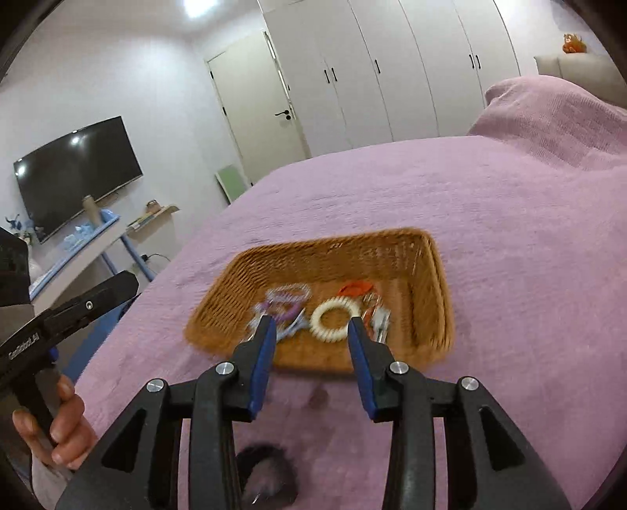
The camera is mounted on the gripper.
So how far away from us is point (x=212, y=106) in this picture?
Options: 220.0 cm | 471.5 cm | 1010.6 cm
220.0 cm
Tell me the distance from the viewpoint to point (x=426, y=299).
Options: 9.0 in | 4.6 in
9.0 in
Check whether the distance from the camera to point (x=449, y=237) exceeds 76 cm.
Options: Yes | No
No
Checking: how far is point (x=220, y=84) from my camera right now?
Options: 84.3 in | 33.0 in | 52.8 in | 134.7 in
84.3 in
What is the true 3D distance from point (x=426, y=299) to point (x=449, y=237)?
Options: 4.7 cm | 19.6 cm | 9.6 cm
19.6 cm
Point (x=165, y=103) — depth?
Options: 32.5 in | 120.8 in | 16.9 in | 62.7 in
62.7 in
